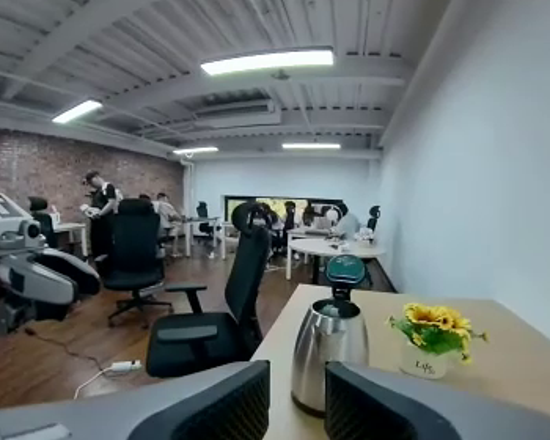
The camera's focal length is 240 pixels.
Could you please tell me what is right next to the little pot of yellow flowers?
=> A shiny metal kettle is next to the flower pot.
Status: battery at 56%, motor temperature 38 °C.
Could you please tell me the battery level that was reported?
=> The reported battery level is 56%.
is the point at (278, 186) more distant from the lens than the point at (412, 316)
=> Yep
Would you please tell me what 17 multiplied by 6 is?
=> 17 multiplied by 6 is 102.
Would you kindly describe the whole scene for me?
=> A shiny metal kettle and a small pot of yellow flowers stand on a light wooden table, with the dark gripper jaws in front. Behind them are black office chairs, a wooden floor and several people around white desks. The room has a brick wall on the left, a white wall on the right and bright ceiling lights.
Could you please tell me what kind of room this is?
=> An open-plan office or workspace.
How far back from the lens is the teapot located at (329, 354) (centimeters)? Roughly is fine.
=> About 34 cm.
